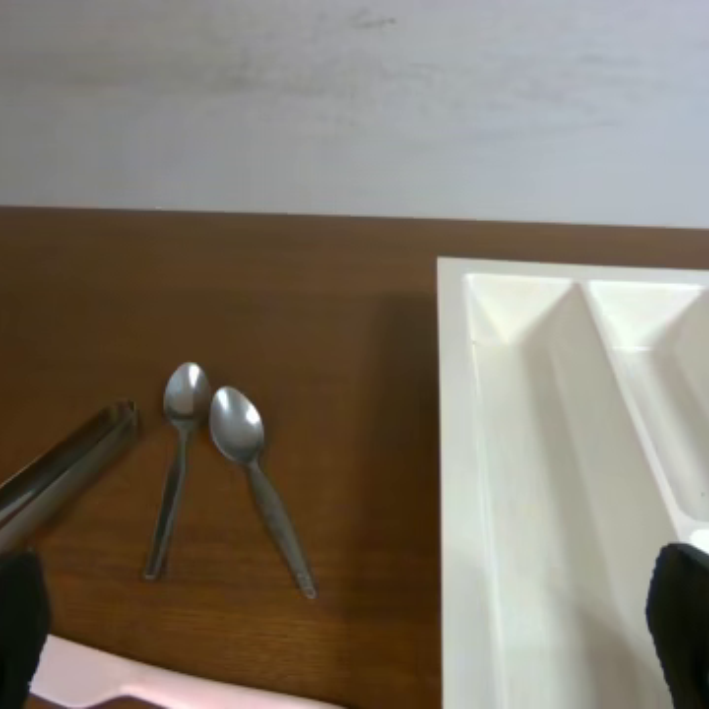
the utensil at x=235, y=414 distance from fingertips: 26.0cm.
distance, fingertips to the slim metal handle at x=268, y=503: 23.5cm.
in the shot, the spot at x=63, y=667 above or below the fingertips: Below.
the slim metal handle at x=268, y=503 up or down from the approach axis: Down.
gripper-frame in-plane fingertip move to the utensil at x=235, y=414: Left by 6.4cm, down by 10.9cm.
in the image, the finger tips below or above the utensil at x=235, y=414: Below.
